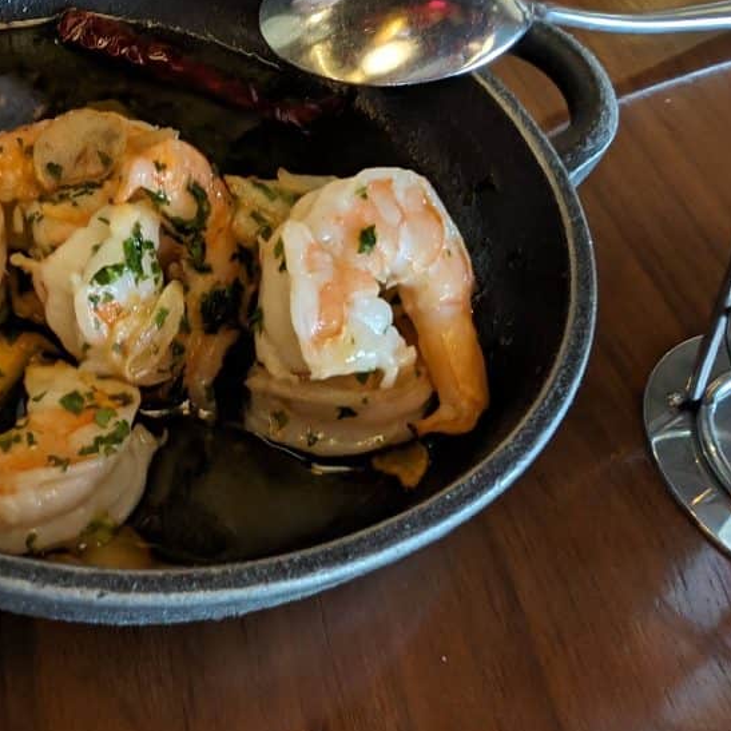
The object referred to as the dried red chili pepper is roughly 2.6 in long.
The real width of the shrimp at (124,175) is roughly 1.8 in.
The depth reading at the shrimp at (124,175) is 12.1 in.
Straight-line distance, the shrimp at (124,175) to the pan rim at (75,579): 3.7 in.
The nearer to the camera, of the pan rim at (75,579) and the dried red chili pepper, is the pan rim.
